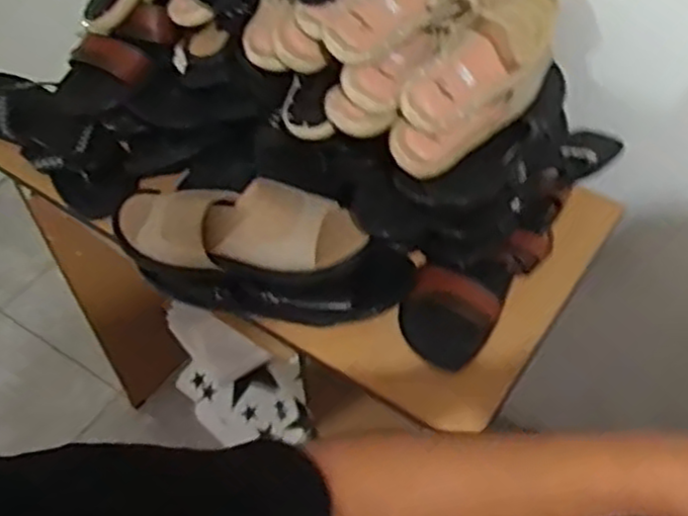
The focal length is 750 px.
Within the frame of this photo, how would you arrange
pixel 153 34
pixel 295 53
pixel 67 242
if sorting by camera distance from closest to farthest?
1. pixel 295 53
2. pixel 153 34
3. pixel 67 242

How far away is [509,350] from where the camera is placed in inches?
32.09

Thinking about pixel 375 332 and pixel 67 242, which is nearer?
pixel 375 332

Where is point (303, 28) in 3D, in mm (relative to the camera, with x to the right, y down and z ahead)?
(-41, -228, 747)

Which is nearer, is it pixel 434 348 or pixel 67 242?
pixel 434 348

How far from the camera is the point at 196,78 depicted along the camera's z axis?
89.5cm

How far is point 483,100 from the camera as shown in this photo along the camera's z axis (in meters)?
0.735

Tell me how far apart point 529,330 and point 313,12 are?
412mm

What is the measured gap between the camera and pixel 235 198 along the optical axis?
0.854m

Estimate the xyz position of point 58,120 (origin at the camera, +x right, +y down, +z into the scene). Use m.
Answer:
(-0.366, -0.176, 0.965)

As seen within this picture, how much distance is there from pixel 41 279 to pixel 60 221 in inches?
24.78

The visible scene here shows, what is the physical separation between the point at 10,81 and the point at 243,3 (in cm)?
40.3

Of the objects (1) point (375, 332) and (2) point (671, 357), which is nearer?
(1) point (375, 332)

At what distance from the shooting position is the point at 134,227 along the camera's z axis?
0.845m

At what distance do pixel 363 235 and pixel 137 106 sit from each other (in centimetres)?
34.8

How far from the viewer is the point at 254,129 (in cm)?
88.2

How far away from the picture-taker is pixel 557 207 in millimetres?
902

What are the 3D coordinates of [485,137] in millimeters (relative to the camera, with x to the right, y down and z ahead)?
(145, -124, 772)

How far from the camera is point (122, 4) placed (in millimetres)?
862

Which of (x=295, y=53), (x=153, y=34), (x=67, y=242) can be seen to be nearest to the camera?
(x=295, y=53)

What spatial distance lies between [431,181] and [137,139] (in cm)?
42.6

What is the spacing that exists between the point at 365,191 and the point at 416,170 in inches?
3.99

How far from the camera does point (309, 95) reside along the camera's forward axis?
2.628ft
